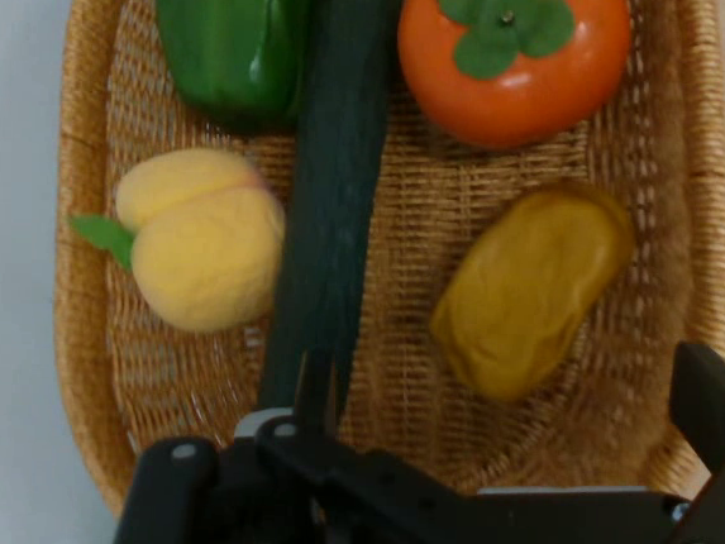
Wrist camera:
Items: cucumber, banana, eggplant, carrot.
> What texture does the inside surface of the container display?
The inside surface displays a woven texture.
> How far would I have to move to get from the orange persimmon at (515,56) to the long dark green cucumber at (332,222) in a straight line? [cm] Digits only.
9.5
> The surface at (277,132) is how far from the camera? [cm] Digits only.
37.1
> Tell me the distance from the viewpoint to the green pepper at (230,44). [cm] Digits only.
33.0
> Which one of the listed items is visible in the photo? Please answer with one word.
Cucumber
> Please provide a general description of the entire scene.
Several produce-like items, in green, yellow, orange and brownish-yellow, rest in a container on a pale surface. Black parts of a gripper extend into the view along the lower edge.
